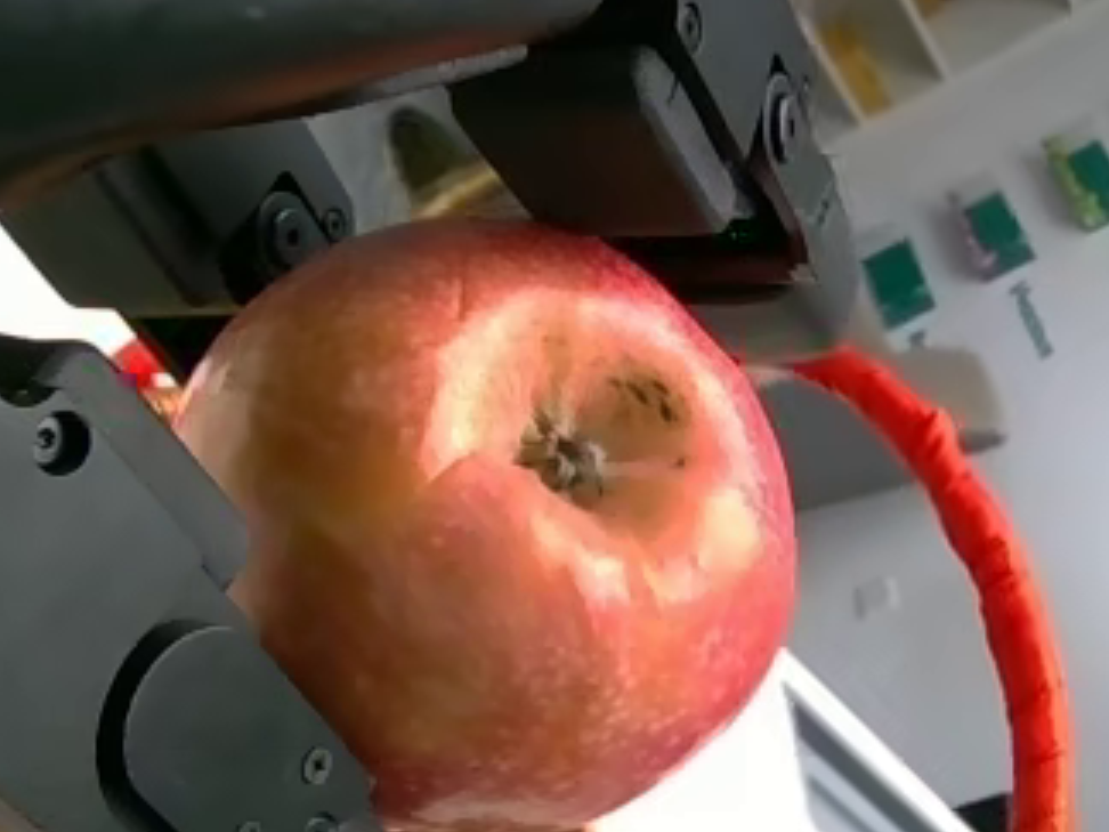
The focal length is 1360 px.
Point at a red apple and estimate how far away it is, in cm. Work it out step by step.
Pixel: (501, 474)
Opposite edges: (329, 253), (678, 761)
Size in pixels = √((678 − 329)² + (761 − 253)²) = 616 px
Actual size ≈ 6.1 cm
Distance from the camera = focal length × actual size / size in pixels = 1360 × 6.1 / 616 = 13.5 cm
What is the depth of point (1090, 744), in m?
2.63
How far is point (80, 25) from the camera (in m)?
0.07
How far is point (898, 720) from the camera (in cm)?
284.0
